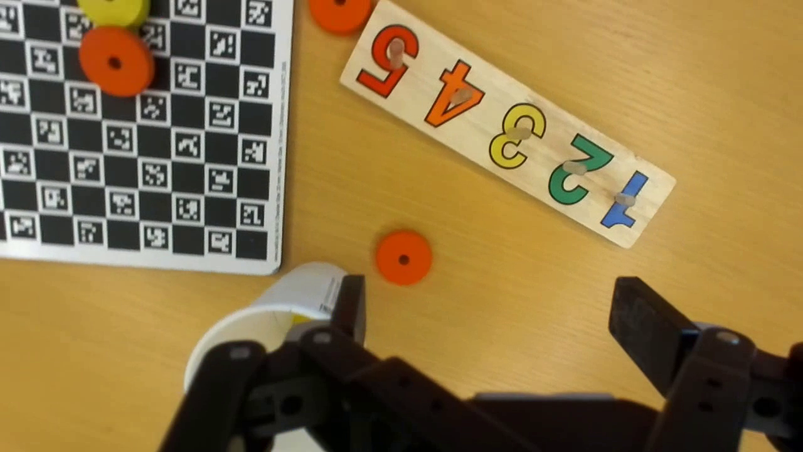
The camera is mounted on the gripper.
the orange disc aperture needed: 0.04 m
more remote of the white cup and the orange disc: The orange disc
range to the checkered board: 0.28 m
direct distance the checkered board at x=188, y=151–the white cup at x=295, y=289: 0.12 m
